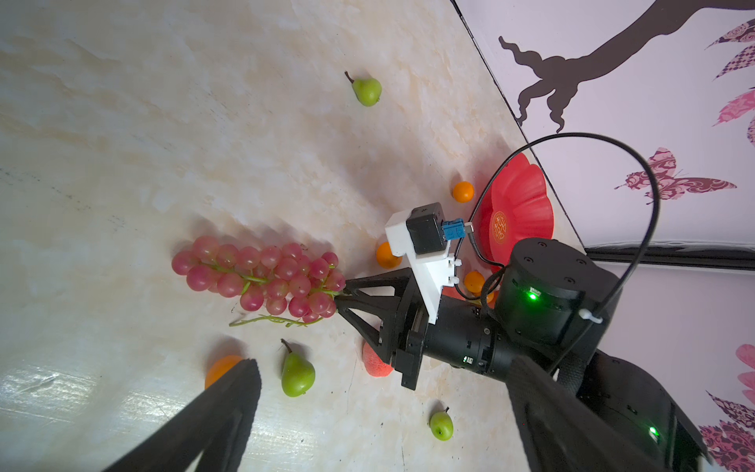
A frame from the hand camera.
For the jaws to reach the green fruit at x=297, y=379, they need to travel 7.5 cm to the left, 14.0 cm down and 9.8 cm forward.
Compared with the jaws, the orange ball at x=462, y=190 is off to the right.
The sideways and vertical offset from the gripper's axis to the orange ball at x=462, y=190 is 13.2 cm to the right and 5.3 cm down.
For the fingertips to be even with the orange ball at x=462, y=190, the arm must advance 32.9 cm.
